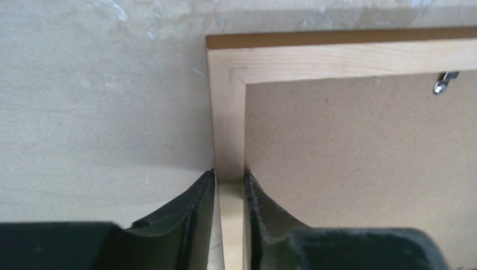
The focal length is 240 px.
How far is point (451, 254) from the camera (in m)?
0.270
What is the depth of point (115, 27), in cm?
9.8
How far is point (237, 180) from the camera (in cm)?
14.2
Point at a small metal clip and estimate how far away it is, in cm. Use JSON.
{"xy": [449, 75], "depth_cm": 12.7}
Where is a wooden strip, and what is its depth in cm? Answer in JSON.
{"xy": [277, 64], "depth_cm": 10.4}
